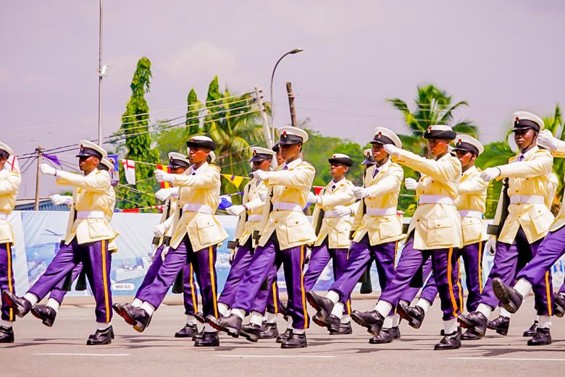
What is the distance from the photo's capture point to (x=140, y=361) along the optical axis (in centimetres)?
882

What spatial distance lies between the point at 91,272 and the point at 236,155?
4350cm

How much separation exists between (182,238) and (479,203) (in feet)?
10.9

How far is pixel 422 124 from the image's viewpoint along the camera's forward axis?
1706 inches

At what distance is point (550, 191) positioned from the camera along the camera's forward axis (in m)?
11.3

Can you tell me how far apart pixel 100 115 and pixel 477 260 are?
21.2m

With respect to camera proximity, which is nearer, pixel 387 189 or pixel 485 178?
pixel 485 178

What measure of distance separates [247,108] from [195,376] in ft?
151

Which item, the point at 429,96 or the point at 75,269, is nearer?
the point at 75,269

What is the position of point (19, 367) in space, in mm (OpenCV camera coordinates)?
(-2038, 1389, 8243)

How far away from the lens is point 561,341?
1116cm

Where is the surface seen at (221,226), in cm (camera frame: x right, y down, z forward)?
(-64, 40, 1110)

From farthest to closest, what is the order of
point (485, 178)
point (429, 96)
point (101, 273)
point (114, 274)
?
point (429, 96) → point (114, 274) → point (101, 273) → point (485, 178)

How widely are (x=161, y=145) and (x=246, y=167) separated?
688 inches

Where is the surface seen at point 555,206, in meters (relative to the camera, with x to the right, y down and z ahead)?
(10.86, 0.72, 41.83)

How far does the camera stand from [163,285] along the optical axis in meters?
10.5

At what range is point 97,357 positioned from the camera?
30.1 ft

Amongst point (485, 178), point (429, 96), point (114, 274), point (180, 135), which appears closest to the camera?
point (485, 178)

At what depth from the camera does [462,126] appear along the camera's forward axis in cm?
4305

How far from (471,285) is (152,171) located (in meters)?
41.0

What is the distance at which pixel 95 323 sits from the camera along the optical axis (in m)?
15.2

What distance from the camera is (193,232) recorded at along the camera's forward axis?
10.8 m

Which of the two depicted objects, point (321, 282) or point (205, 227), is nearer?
point (205, 227)
